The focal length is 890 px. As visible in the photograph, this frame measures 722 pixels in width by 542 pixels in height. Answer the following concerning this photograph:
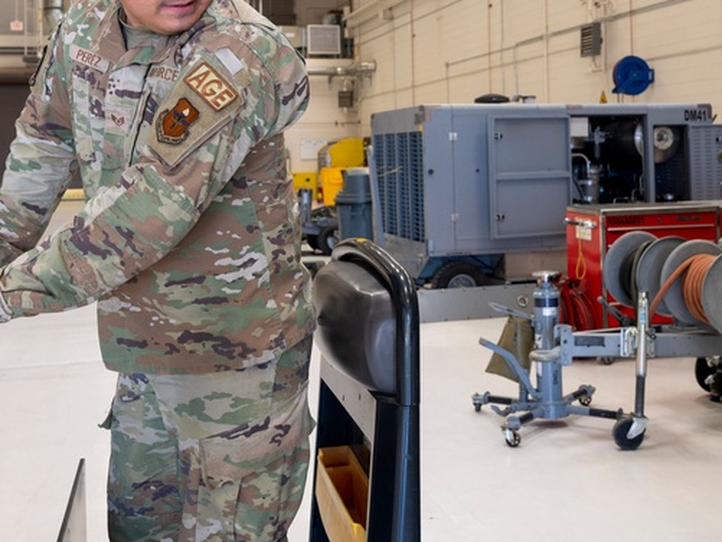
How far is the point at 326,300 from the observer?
1.36m

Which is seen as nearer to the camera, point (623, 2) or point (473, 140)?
point (473, 140)

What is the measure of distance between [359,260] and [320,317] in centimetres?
14

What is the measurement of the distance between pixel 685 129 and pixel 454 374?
3477 mm

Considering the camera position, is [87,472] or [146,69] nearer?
[146,69]

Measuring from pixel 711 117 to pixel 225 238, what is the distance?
688cm

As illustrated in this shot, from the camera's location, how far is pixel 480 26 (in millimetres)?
14841

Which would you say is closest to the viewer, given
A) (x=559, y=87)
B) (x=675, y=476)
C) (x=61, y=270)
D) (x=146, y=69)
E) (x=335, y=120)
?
(x=61, y=270)

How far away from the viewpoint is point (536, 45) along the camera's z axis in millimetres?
12935

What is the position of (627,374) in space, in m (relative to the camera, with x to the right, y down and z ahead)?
(1.63, 0.63, 5.43)

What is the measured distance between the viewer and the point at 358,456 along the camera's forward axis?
56.1 inches

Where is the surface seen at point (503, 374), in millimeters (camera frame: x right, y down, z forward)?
(717, 514, 4473)

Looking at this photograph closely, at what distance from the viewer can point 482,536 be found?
3029 mm

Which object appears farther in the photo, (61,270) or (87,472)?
(87,472)

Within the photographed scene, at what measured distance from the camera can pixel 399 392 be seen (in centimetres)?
109

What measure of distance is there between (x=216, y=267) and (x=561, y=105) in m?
6.06

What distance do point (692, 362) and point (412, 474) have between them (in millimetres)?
5048

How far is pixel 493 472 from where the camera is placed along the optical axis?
12.0 feet

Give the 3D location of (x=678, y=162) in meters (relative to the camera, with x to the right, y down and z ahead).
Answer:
(2.70, -0.93, 7.48)

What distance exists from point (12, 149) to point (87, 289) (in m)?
0.63

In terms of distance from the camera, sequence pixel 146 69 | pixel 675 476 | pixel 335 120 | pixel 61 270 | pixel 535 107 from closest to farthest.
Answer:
pixel 61 270
pixel 146 69
pixel 675 476
pixel 535 107
pixel 335 120

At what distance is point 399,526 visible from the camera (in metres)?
1.08

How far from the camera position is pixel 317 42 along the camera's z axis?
834 inches
